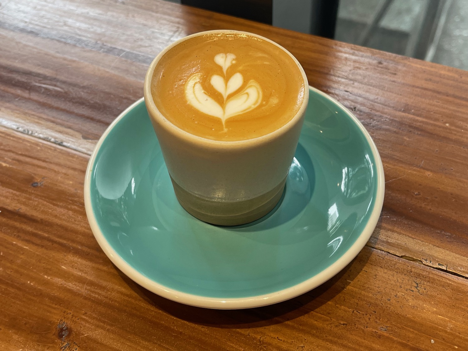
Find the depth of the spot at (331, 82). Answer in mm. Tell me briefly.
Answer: The spot at (331, 82) is at a depth of 374 mm.
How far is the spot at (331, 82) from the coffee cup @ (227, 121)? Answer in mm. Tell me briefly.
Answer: Between the spot at (331, 82) and the coffee cup @ (227, 121), the distance is 141 mm.
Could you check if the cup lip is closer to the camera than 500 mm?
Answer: Yes
